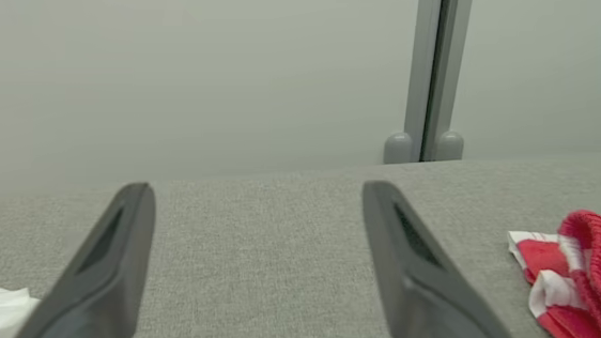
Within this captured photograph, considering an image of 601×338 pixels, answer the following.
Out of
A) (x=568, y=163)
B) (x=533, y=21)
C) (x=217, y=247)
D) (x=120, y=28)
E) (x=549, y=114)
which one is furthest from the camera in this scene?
(x=549, y=114)

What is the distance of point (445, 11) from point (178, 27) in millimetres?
347

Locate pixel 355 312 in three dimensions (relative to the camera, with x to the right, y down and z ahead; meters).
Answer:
(0.027, 0.072, 0.267)

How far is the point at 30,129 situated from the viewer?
0.685 meters

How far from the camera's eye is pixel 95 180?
2.410ft

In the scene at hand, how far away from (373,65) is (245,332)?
20.20 inches

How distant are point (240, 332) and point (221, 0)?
0.481 metres

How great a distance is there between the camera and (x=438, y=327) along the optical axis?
7.4cm

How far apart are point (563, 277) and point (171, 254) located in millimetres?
211

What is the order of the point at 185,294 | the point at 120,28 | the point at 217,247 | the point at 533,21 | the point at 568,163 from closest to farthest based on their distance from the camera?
the point at 185,294 → the point at 217,247 → the point at 568,163 → the point at 120,28 → the point at 533,21

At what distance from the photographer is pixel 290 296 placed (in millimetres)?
278

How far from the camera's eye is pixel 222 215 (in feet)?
1.173

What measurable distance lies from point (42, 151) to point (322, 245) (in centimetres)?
53.6

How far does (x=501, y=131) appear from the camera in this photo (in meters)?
0.775

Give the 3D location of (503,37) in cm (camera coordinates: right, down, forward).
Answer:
(26.6, -17.3, 70.4)

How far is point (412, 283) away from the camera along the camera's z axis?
0.263 feet

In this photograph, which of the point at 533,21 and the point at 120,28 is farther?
the point at 533,21

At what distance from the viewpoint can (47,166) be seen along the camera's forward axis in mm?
716

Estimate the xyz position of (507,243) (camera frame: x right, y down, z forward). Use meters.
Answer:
(0.123, 0.044, 0.321)

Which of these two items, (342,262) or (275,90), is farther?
(275,90)

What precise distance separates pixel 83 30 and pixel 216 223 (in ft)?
1.346

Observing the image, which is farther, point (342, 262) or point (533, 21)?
point (533, 21)

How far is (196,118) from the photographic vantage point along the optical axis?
2.321 feet
